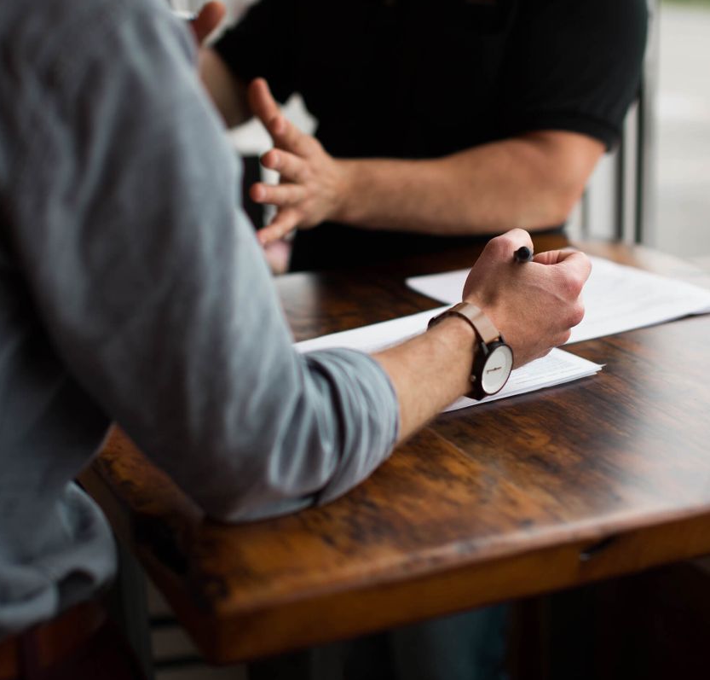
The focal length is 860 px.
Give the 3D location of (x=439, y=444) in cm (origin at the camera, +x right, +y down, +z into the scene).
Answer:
(8, 10, 83)

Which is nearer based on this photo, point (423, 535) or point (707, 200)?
point (423, 535)

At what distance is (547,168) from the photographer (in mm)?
1528

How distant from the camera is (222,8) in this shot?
1.30 metres

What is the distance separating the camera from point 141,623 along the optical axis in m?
1.19

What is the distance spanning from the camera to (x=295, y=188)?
134 centimetres

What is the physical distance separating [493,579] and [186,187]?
1.22ft

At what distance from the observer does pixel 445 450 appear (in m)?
0.82

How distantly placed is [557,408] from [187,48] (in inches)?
20.7

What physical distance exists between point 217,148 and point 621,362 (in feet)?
2.04

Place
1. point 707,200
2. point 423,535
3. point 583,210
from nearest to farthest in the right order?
point 423,535 < point 583,210 < point 707,200

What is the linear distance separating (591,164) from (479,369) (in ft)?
2.95

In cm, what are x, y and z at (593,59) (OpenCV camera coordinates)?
(42, -49, 150)

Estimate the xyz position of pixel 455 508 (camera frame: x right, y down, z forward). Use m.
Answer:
(0.08, 0.14, 0.71)

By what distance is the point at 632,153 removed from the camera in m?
2.49

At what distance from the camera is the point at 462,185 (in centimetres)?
152

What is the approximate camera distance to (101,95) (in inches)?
21.3

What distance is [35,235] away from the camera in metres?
0.55

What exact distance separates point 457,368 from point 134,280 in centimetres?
34

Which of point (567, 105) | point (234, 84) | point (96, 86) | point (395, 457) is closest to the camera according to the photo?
point (96, 86)

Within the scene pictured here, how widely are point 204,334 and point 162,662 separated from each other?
1384 mm

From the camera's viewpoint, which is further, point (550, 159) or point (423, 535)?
point (550, 159)
